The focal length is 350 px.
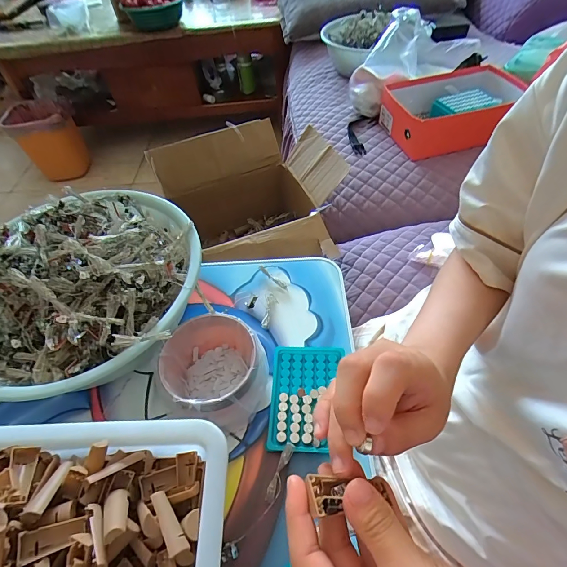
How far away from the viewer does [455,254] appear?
36.4 centimetres

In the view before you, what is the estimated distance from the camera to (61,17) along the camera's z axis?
4.711ft

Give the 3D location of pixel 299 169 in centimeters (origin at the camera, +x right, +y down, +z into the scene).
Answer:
(3.1, -23.0, 70.5)

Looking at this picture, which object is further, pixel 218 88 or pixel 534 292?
pixel 218 88

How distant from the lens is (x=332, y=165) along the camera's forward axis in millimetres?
641

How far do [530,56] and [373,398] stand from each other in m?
1.097

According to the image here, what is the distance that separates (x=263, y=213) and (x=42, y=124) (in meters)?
1.159

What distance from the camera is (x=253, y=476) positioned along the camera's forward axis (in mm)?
400

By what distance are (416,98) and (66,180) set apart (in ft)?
5.044

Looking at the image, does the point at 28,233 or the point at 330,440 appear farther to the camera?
the point at 28,233

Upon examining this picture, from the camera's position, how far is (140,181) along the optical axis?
5.265ft

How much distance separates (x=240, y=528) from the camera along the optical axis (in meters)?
0.365

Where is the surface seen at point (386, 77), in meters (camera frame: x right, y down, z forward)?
(0.244, -0.489, 0.831)

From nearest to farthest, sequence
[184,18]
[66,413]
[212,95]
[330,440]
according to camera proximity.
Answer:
[330,440] < [66,413] < [184,18] < [212,95]

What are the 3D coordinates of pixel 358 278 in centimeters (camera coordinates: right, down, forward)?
(14.5, -0.9, 67.3)

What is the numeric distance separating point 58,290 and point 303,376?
1.065ft

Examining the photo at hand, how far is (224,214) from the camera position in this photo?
0.803 meters

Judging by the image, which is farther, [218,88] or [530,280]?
[218,88]

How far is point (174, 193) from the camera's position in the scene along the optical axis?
2.399 feet

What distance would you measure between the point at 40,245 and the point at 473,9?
149.0cm

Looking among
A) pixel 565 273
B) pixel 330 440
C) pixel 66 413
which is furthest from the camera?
pixel 66 413

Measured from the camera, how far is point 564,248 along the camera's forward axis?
0.753ft

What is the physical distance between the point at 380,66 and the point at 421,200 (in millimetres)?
350
